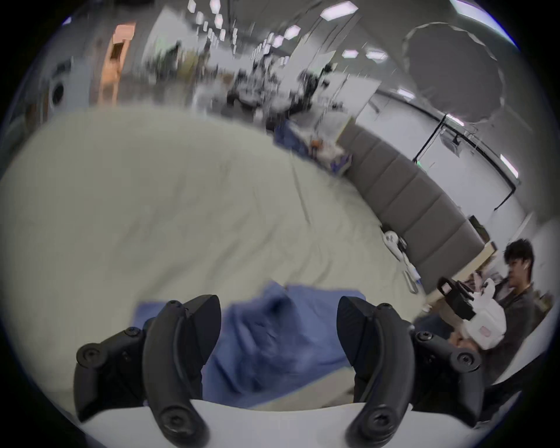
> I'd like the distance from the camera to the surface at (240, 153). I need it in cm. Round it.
Approx. 56cm.
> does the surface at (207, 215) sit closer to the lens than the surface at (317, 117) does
Yep.
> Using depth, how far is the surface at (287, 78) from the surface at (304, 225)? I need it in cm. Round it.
Approx. 595cm.
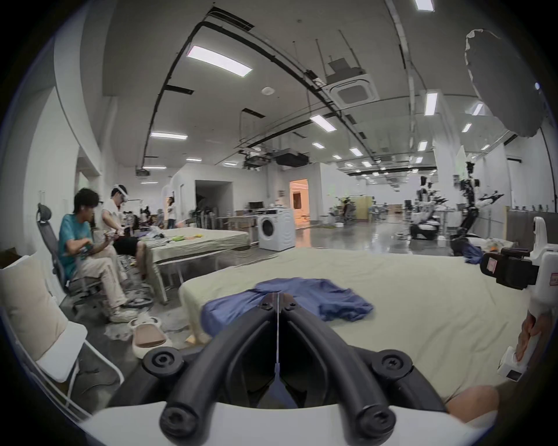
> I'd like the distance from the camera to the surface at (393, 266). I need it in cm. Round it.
Approx. 82cm.
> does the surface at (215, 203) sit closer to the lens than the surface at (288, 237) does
Nope.
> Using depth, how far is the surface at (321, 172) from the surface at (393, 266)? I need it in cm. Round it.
Approx. 681cm.
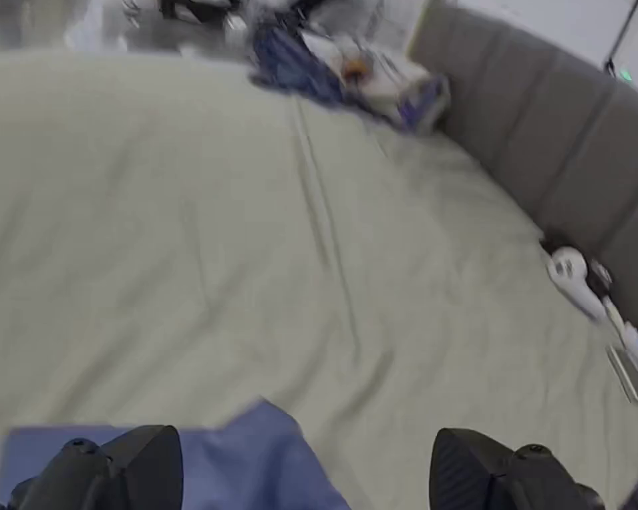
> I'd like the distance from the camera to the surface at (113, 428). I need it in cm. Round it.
Approx. 21cm.
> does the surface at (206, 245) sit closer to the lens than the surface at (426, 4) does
Yep.
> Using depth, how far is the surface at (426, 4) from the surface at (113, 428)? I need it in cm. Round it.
Approx. 124cm.
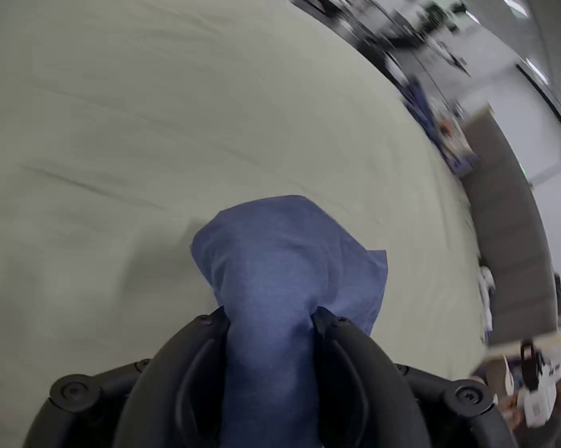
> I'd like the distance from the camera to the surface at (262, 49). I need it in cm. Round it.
Approx. 30cm.
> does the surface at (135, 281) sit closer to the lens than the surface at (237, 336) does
Nope.
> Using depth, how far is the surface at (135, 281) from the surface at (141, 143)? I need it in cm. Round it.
Approx. 11cm.
